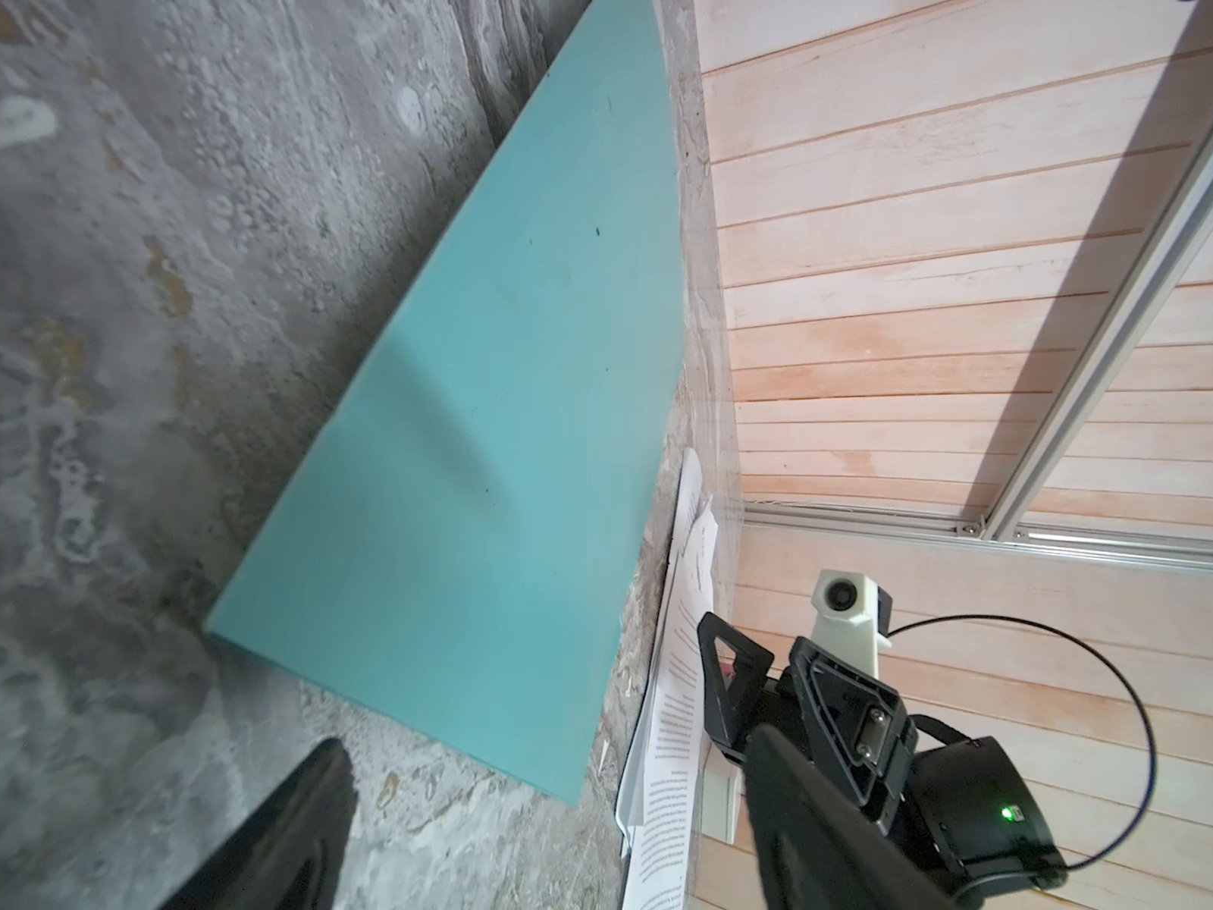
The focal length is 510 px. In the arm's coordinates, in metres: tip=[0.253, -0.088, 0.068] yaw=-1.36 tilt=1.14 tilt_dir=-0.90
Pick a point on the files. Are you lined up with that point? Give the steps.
Files: at (677, 710)
Spot straight below the gripper: (345, 703)
Gap right in the image ≈ 0.385 m
Gap up in the image ≈ -0.176 m
Image right, in the arm's axes = (cos(yaw), sin(yaw)) = (cos(-1.36), sin(-1.36)) = (0.209, -0.978)
Image up, in the arm's axes = (-sin(yaw), cos(yaw)) = (0.978, 0.209)
Move = gap right × image right + gap up × image up = 0.385 × (0.209, -0.978) + (-0.176) × (0.978, 0.209) = (-0.092, -0.413) m
New position = tip + move = (0.253, -0.088) + (-0.092, -0.413) = (0.161, -0.501) m
Distance to move = √((-0.092)² + (-0.413)²) = 0.423 m
Lined up (within 0.02 m)? 0.423 ≥ 0.02, so no
